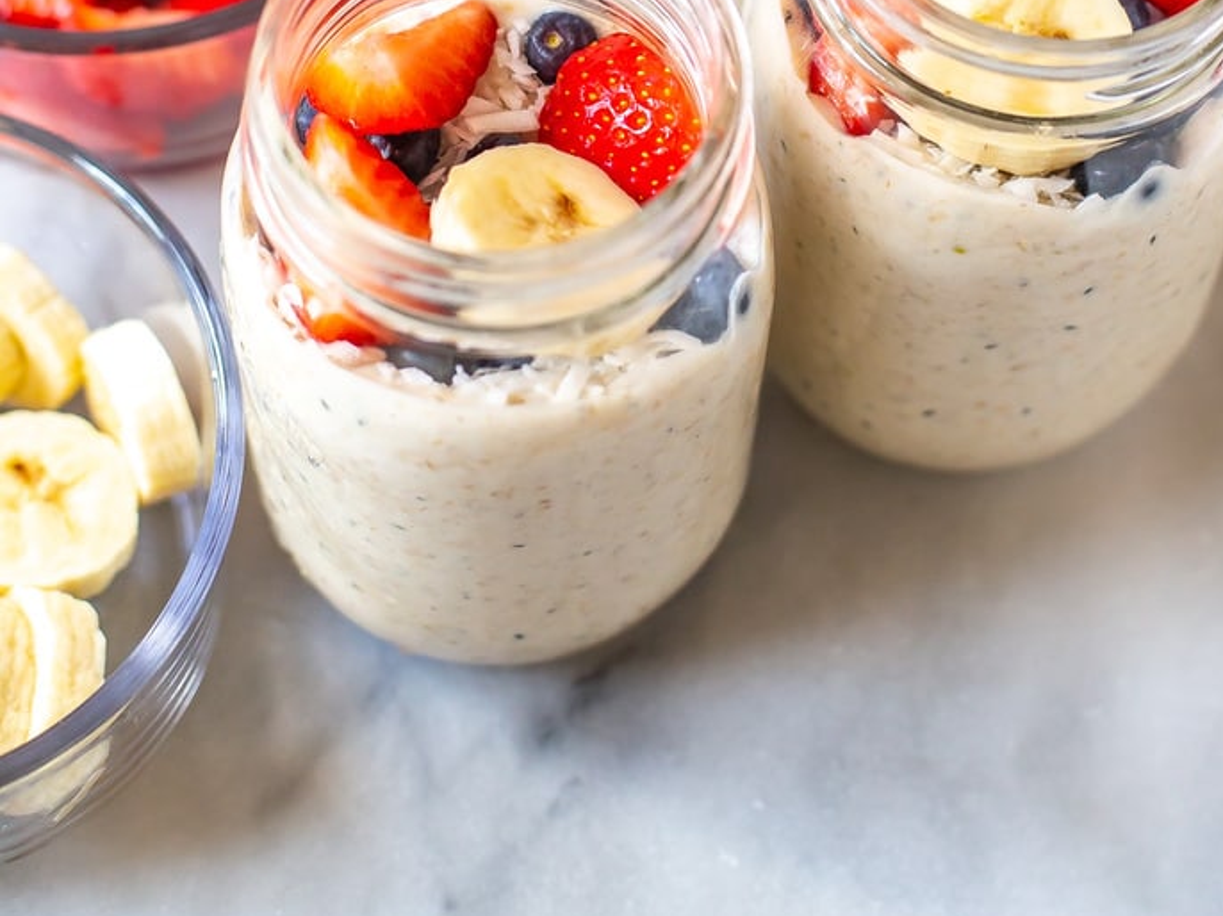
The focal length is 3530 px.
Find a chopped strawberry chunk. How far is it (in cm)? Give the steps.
Location: (403, 70)
Edges: (316, 102), (496, 31)
Apparent size = √((496 - 316)² + (102 - 31)²) = 193 px
Real size ≈ 3.1 cm
Distance = focal length × real size / apparent size = 3530 × 3.1 / 193 = 56.7 cm
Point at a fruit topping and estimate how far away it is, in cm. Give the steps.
Location: (623, 113)
Edges: (567, 61), (683, 168)
Apparent size = √((683 - 567)² + (168 - 61)²) = 158 px
Real size ≈ 2.5 cm
Distance = focal length × real size / apparent size = 3530 × 2.5 / 158 = 55.9 cm
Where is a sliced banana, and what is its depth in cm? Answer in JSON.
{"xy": [1011, 8], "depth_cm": 54.8}
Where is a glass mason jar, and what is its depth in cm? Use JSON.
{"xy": [501, 353], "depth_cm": 52.2}
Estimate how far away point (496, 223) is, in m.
0.531
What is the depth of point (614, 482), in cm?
54.8
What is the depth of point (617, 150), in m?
0.549
